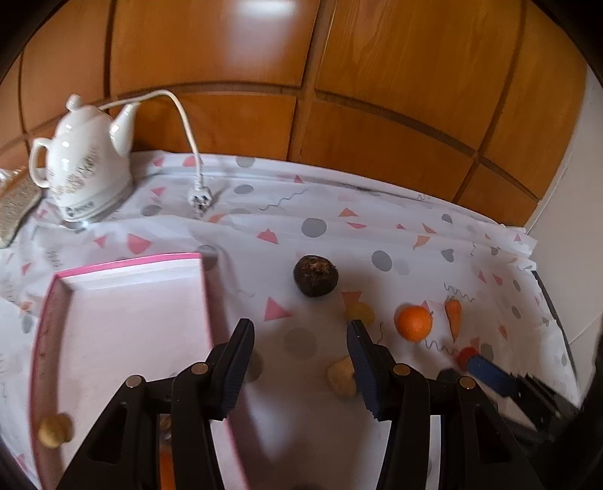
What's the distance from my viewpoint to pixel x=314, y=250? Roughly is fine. Approx. 11in.
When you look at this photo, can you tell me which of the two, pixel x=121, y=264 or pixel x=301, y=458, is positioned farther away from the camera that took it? Pixel x=121, y=264.
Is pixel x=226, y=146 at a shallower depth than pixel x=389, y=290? No.
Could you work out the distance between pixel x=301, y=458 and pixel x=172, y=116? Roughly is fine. Approx. 19in.
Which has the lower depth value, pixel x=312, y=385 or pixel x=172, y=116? Pixel x=312, y=385.
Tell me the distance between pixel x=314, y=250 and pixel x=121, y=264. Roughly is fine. Approx. 8in.
